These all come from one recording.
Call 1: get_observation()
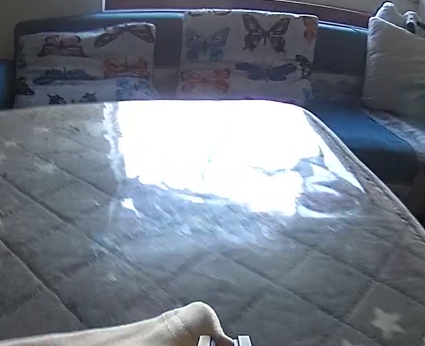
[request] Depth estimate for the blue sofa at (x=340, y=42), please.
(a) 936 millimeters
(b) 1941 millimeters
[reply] b
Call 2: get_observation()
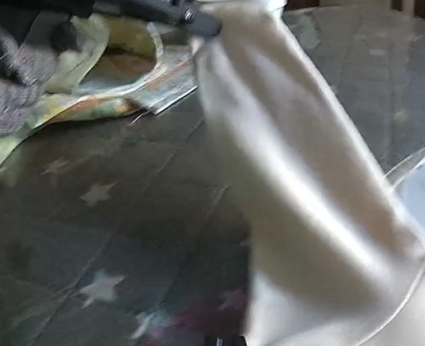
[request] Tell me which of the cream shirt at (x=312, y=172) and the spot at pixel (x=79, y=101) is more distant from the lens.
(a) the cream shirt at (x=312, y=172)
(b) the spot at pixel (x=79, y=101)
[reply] b
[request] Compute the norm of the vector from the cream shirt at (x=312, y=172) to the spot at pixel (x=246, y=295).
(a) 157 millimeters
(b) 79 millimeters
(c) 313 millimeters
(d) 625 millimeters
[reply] b
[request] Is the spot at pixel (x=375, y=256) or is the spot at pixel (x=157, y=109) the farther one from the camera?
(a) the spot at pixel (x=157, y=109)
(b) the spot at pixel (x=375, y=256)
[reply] a
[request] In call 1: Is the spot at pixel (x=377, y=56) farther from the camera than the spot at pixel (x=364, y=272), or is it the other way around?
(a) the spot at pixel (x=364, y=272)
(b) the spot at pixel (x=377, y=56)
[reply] b
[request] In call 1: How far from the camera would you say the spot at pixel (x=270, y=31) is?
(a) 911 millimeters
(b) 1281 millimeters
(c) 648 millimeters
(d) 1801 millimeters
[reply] d
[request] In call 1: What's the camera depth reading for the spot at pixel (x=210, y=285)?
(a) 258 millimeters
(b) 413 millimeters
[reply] a
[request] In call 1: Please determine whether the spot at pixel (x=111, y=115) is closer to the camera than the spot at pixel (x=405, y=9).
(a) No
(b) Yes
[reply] b
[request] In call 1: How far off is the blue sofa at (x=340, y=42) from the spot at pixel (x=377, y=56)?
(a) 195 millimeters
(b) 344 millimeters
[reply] a
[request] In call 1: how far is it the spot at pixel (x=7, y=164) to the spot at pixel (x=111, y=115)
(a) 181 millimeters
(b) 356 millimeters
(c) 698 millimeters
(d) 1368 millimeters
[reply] a
